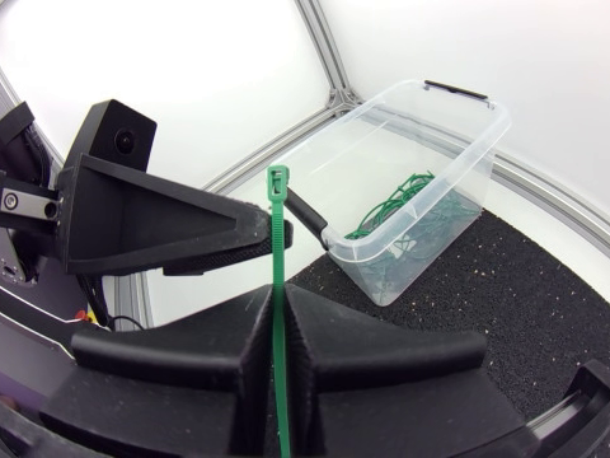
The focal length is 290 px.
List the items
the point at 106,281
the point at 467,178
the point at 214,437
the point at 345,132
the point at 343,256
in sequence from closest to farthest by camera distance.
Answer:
the point at 214,437, the point at 343,256, the point at 467,178, the point at 345,132, the point at 106,281

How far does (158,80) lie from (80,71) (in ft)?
0.617

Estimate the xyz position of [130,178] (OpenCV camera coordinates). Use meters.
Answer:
(-0.070, -0.020, 0.100)

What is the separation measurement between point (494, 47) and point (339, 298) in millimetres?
453

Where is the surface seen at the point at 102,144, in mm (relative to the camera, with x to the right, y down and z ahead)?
(-112, -46, 127)

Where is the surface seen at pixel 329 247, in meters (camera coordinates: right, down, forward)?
(0.021, 0.016, 0.249)

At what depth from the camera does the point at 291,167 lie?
1.190 ft

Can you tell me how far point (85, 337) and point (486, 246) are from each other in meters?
0.443

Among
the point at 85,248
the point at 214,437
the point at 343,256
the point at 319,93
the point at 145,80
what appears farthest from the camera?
the point at 319,93

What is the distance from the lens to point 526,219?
0.366 metres

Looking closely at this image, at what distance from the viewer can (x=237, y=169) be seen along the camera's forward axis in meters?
0.706

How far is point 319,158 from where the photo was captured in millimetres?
377

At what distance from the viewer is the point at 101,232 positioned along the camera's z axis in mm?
102

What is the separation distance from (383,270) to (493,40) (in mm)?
383

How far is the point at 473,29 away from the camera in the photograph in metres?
0.313

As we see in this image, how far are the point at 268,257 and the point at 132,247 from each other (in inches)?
16.26

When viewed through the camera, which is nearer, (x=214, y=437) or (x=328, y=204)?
(x=214, y=437)

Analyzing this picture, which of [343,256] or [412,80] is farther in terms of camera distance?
[412,80]

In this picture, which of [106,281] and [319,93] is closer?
[106,281]

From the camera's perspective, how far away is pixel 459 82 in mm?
418

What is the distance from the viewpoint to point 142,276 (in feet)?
1.928

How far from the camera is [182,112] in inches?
23.01

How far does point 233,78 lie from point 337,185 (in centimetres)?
40.5
